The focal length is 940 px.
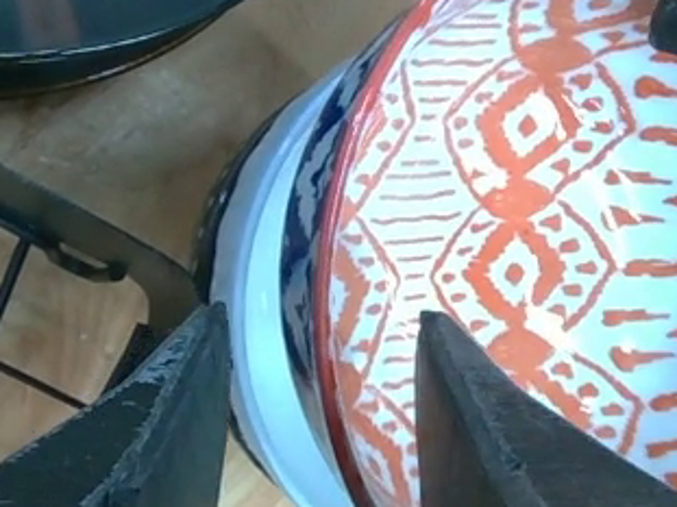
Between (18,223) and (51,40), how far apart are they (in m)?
0.049

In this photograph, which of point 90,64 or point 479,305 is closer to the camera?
point 479,305

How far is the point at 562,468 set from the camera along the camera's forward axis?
87mm

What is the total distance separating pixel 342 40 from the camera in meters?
0.286

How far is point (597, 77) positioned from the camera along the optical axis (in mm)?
165

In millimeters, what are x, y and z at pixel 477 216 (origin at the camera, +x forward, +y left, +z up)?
(168, -25, 7)

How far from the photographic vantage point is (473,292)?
6.67 inches

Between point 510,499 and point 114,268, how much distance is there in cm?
16.8

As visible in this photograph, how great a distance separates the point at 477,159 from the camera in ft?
0.545

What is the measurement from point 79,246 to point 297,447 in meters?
0.093

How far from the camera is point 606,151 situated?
17.0cm

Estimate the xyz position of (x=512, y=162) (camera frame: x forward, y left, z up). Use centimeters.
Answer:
(16.7, -3.1, 1.6)

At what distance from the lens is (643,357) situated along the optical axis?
176 mm

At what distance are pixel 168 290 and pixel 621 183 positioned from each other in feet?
0.337

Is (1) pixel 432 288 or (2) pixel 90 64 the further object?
(2) pixel 90 64

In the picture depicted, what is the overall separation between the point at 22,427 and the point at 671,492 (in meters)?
0.200

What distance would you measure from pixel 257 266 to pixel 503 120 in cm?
5.1

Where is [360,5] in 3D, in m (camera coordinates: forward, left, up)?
(0.289, -0.007, 0.077)

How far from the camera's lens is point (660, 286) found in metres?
0.175

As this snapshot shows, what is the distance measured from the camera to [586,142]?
169 mm
